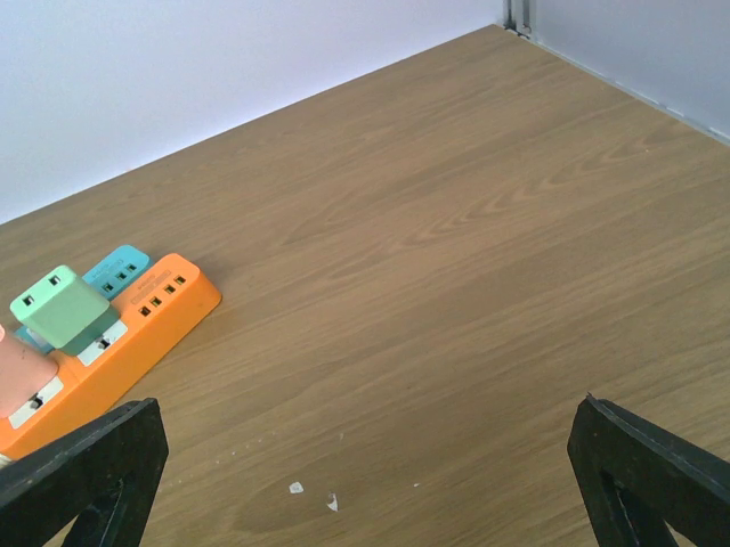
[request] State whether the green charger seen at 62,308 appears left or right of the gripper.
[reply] left
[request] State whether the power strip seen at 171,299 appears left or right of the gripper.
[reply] left
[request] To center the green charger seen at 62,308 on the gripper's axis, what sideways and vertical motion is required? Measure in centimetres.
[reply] 19.0 cm left, then 6.8 cm down
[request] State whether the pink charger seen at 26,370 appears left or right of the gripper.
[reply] left
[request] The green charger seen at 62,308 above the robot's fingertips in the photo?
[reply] yes
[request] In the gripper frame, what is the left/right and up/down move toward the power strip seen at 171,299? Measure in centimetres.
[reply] 13.5 cm left, then 7.9 cm down
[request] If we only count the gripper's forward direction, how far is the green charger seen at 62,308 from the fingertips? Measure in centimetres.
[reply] 16.6 cm
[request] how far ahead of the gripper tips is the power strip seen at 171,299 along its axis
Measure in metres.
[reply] 0.197 m
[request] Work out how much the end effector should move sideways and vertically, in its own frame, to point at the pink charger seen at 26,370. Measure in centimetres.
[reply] 20.8 cm left, then 10.0 cm down
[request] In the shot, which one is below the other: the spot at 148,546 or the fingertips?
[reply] the spot at 148,546
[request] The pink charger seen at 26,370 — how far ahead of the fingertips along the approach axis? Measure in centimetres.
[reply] 14.5 cm
